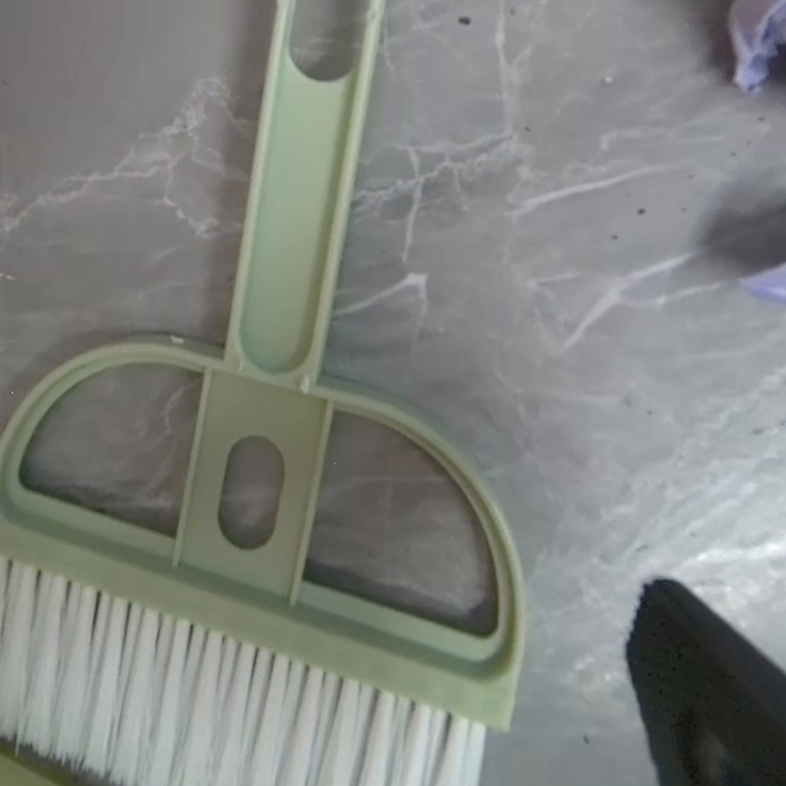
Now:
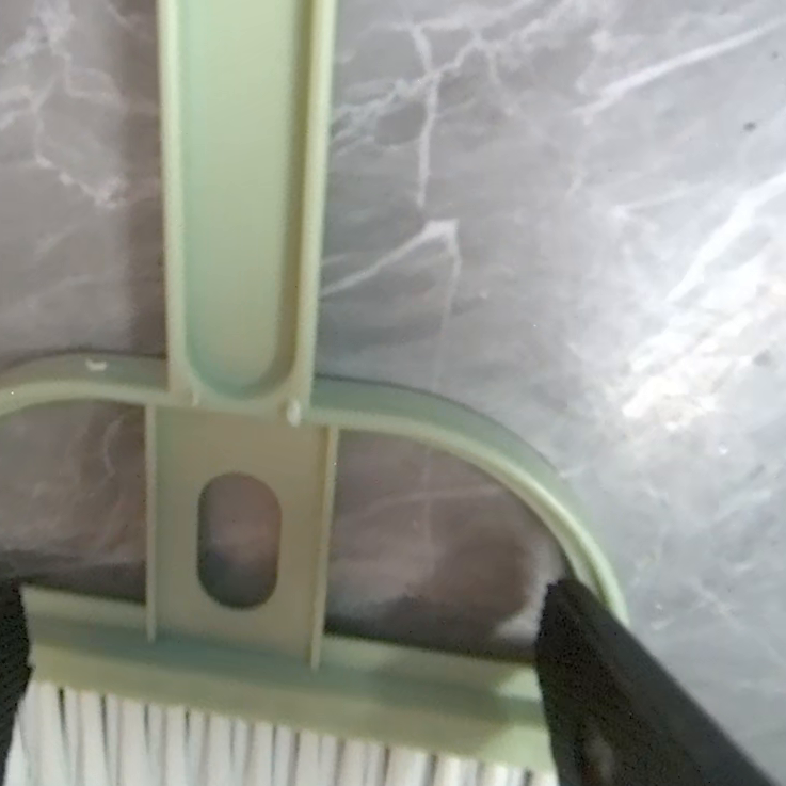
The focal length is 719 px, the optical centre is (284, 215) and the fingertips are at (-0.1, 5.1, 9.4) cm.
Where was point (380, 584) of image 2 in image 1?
[348, 547]
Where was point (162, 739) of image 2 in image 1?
[168, 650]
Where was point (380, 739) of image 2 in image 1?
[336, 670]
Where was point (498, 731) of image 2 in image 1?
[427, 676]
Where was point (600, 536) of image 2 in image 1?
[514, 529]
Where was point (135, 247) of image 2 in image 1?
[216, 266]
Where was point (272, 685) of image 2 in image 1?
[260, 611]
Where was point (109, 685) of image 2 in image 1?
[136, 594]
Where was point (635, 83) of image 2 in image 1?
[543, 200]
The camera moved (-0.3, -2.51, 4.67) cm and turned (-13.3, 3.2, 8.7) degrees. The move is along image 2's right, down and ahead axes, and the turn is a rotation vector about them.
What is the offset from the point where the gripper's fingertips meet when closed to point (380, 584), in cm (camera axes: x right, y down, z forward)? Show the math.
In image 1: (348, 547)
Lens distortion: small
Without the rotation = (348, 547) rotated by (13.3, -3.2, -8.7) degrees = (338, 351)
Parallax in y = 351 - 584 = -233 px
Pixels from centre = 351 - 215 = 136 px
Depth = (focal length * move down - pixels from centre * move ahead) / parallax = (719 * (-2.51) - 136 * 4.67) / (-233) = (-1804.69 - 635.12) / (-233) = -2439.81 / (-233) = 10.5 cm
Right of the camera ≈ 1.4 cm
Down from the camera ≈ 5.1 cm
Offset = (right, down, depth) - fingertips = (1.4, 5.1, 10.5) - (-0.1, 5.1, 9.4) = (1.5, 0.0, 1.1) cm
Between the fingers? maybe
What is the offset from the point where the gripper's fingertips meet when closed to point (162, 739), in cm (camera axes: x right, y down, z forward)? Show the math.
In image 1: (168, 650)
Lens distortion: small
Without the rotation = (168, 650) rotated by (13.3, -3.2, -8.7) degrees = (190, 463)
Parallax in y = 463 - 739 = -276 px
Pixels from centre = 463 - 215 = 248 px
Depth = (focal length * move down - pixels from centre * move ahead) / parallax = (719 * (-2.51) - 248 * 4.67) / (-276) = (-1804.69 - 1158.16) / (-276) = -2962.85 / (-276) = 10.7 cm
Right of the camera ≈ -1.8 cm
Down from the camera ≈ 7.3 cm
Offset = (right, down, depth) - fingertips = (-1.8, 7.3, 10.7) - (-0.1, 5.1, 9.4) = (-1.7, 2.2, 1.3) cm
Between the fingers? no
